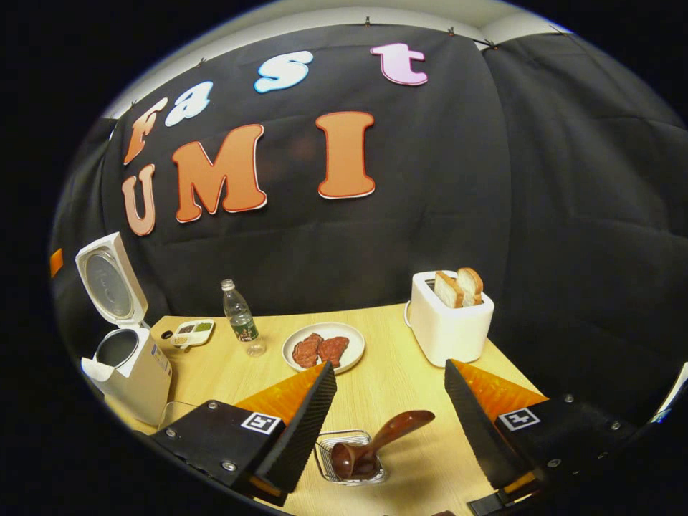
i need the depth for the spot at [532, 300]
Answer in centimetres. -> 52.2 centimetres
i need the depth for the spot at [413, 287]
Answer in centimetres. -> 50.8 centimetres
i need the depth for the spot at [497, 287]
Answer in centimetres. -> 70.6 centimetres
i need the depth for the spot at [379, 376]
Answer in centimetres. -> 40.1 centimetres
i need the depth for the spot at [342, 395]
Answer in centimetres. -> 36.2 centimetres
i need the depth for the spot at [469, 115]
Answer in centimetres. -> 52.0 centimetres
